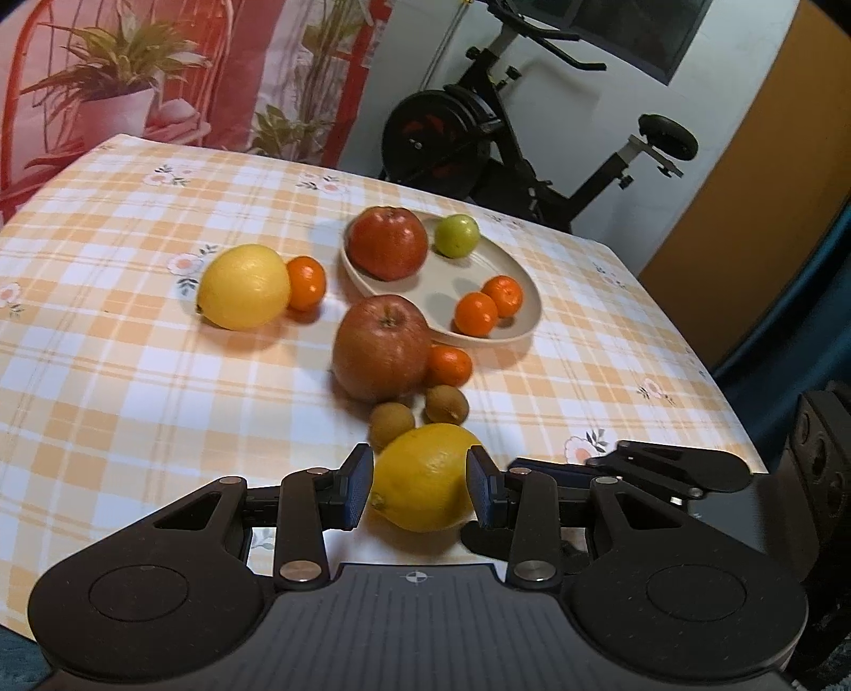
Is the claim 'the orange-checked cloth at (x=133, y=372) is not on the left side of the photo' correct?
no
If the robot grabbed at the view's centre and missed the orange-checked cloth at (x=133, y=372), which way should the next attempt move, left or right?
left
